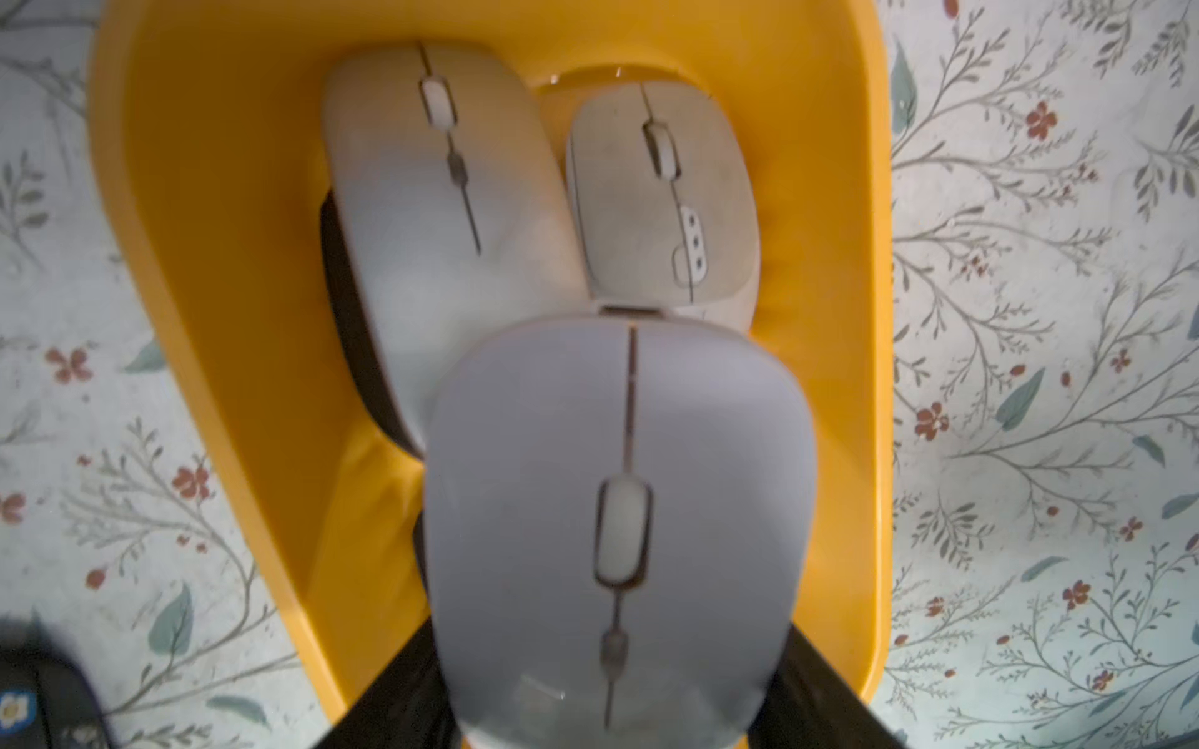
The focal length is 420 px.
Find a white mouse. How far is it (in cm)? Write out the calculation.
Pixel: (656, 165)
Opposite edges: (578, 229), (752, 194)
Size in the image = √((752 − 578)² + (229 − 194)²) = 177 px
Real size ≈ 5.3 cm
Distance = focal length × real size ÷ size in the image = 420 × 5.3 ÷ 177 = 12.6 cm
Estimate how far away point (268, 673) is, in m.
0.17
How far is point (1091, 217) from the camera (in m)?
0.19
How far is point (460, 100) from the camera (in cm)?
10.2
